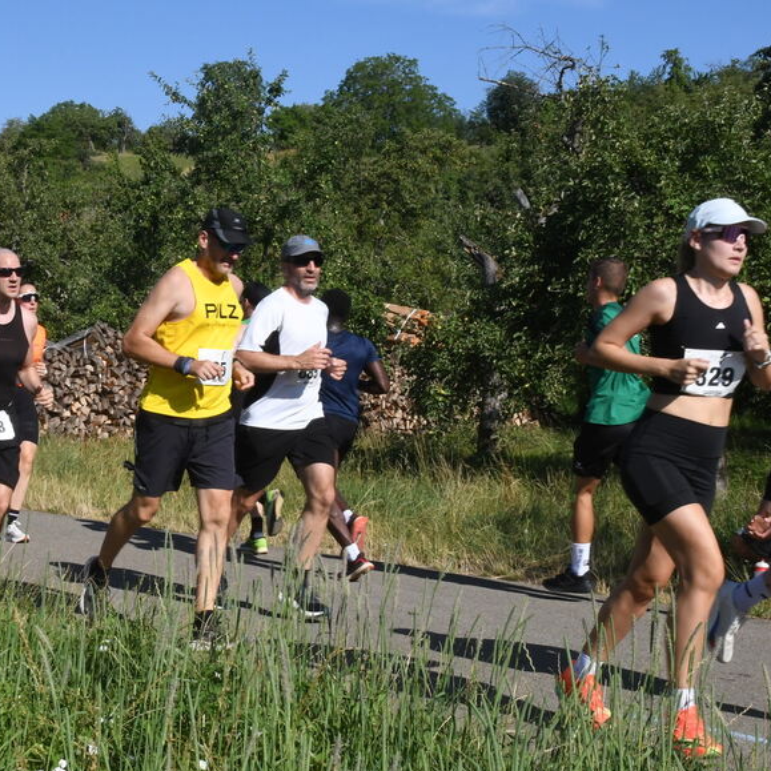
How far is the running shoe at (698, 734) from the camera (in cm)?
518.0
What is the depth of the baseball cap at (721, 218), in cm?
501.0
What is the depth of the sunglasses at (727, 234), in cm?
499.0
